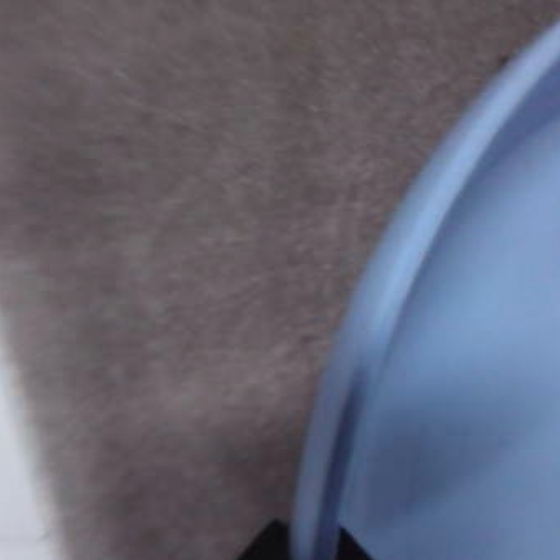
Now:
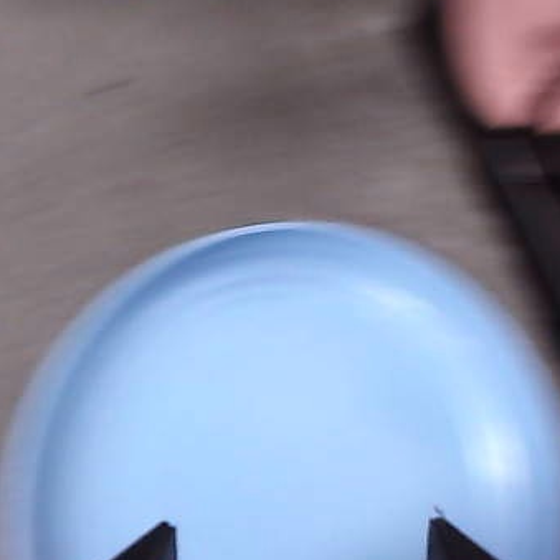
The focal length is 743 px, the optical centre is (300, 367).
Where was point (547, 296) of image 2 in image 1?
out of view
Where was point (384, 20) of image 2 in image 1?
out of view
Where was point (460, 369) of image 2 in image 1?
out of view
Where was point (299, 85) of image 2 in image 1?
out of view
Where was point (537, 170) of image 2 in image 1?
out of view
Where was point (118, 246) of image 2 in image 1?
out of view
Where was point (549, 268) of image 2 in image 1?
out of view
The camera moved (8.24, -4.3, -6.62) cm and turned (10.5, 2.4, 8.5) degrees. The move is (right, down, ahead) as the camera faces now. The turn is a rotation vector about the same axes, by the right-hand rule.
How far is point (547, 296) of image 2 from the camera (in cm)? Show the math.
Match in image 1: out of view, so can't triangulate
Estimated depth ≈ 33.7 cm
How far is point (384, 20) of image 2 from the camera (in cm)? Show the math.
Match in image 1: out of view, so can't triangulate
Estimated depth ≈ 34.9 cm
